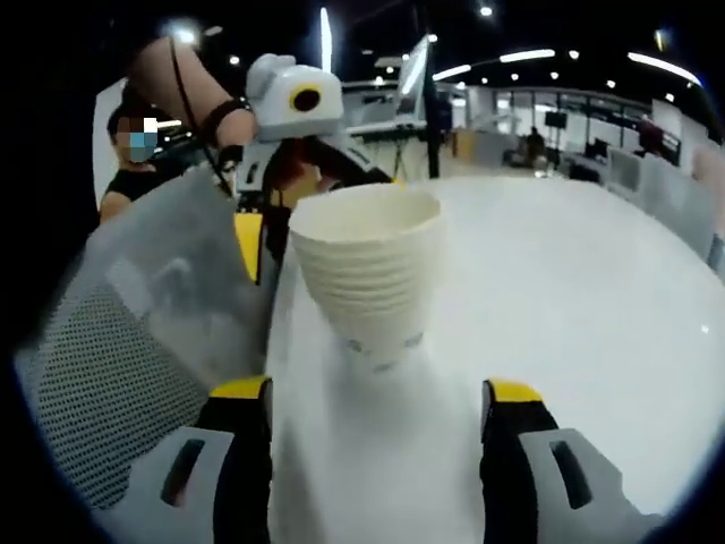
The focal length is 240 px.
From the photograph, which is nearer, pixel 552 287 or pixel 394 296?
pixel 394 296

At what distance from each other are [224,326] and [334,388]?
11.8 centimetres

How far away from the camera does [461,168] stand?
4164 mm

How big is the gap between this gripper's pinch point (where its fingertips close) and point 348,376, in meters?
0.05

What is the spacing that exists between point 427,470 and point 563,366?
0.13 metres

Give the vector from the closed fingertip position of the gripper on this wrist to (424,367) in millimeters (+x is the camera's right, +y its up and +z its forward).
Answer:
(24, -10, 32)

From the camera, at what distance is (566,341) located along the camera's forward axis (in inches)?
6.03

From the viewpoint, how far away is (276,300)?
237 mm

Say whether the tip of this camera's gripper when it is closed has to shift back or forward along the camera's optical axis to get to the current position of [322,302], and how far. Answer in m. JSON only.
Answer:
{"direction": "back", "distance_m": 0.021}

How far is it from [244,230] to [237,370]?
0.12 meters

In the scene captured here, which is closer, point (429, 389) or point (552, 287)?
point (429, 389)

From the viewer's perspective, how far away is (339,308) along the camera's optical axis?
0.335ft

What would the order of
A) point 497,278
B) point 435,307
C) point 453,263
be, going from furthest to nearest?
point 453,263, point 497,278, point 435,307

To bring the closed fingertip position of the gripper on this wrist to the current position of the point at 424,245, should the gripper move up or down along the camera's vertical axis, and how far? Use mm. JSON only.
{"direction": "up", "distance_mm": 67}

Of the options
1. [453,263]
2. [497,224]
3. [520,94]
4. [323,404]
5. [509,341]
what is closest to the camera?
[323,404]

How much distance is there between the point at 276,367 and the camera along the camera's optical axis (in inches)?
6.59

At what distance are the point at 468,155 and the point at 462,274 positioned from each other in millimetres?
5298

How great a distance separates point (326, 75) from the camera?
14.0 cm

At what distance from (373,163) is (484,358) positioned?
0.19 meters

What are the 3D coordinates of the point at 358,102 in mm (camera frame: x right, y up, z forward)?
(-422, 4745, 5335)

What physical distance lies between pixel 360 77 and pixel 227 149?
6.88 metres

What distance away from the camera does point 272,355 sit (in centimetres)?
17.8

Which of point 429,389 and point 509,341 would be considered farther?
point 509,341

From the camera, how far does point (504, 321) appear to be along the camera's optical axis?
18.5cm

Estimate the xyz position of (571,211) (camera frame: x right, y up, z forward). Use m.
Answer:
(0.445, 0.146, 0.393)

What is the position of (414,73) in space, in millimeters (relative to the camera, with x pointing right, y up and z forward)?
(103, 521, 448)

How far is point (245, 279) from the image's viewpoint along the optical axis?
0.23 meters
